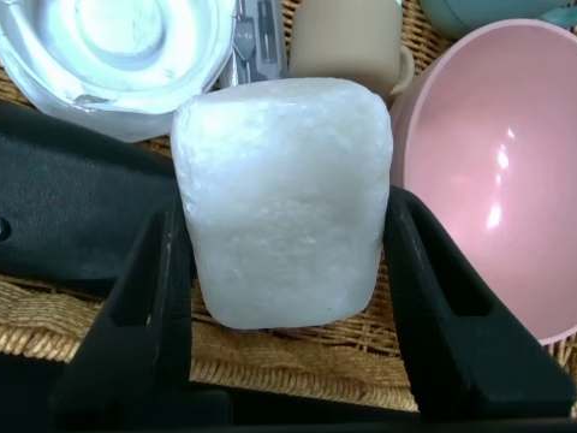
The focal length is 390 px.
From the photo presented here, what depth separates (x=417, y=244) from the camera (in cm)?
10.4

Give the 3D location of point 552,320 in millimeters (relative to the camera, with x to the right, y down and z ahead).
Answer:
(128, 51, 202)

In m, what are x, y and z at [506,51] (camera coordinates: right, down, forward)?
(0.103, -0.078, 0.193)

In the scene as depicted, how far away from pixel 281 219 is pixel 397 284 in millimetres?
37

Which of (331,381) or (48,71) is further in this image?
(331,381)

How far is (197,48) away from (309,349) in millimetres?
159

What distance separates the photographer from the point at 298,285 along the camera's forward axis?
0.417 feet

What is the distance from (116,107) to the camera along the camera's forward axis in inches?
5.99

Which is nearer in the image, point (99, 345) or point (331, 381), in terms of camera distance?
point (99, 345)

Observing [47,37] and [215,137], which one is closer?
[215,137]

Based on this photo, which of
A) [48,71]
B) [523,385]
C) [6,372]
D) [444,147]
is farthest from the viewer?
[444,147]

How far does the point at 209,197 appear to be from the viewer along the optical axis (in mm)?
108

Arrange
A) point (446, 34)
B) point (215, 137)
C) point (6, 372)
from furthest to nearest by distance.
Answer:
point (446, 34) > point (6, 372) > point (215, 137)

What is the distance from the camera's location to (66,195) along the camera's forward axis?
0.149 meters

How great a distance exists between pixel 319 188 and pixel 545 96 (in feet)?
0.593

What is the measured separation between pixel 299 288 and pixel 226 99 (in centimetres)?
6.4

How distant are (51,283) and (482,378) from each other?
15.7 cm

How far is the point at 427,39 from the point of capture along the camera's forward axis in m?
0.258

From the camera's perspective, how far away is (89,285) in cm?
15.8

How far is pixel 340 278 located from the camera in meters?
0.127

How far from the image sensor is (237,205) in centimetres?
11.0

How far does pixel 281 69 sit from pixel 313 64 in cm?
2.4

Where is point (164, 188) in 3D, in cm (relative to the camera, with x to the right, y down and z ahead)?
(-5.3, -1.2, 16.2)
